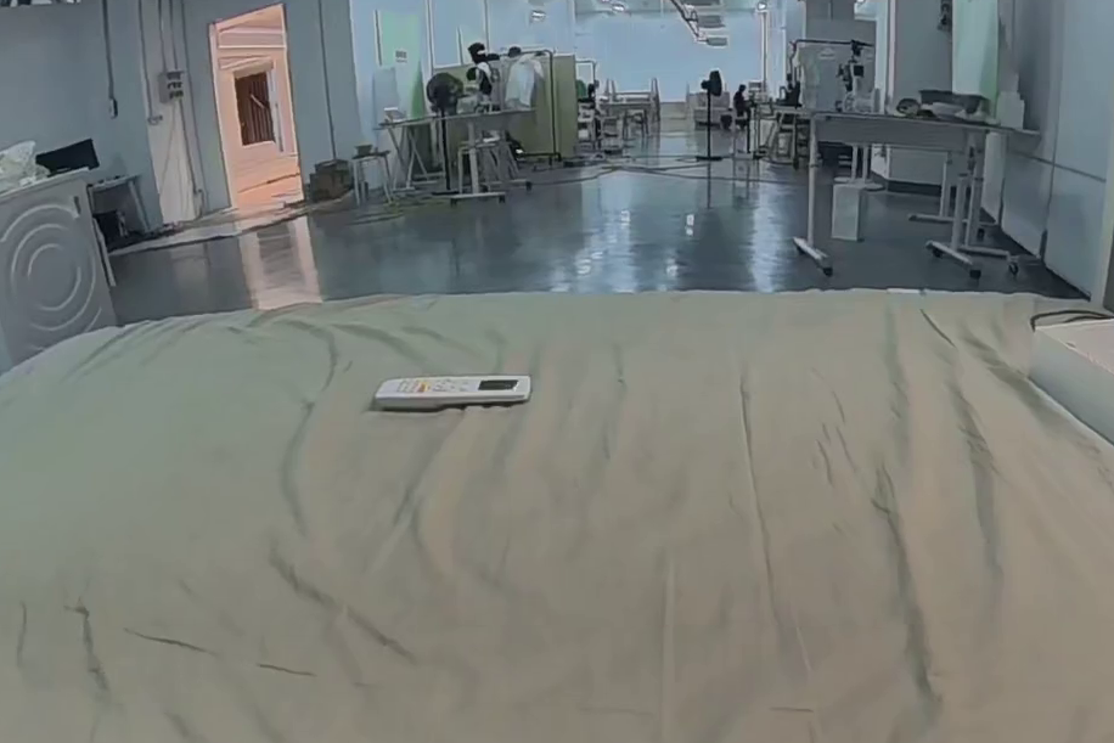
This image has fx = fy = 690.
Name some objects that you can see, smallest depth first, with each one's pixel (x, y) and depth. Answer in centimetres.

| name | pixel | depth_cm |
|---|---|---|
| white remote control | [428, 393] | 67.0 |
| grey metal table | [962, 144] | 284.5 |

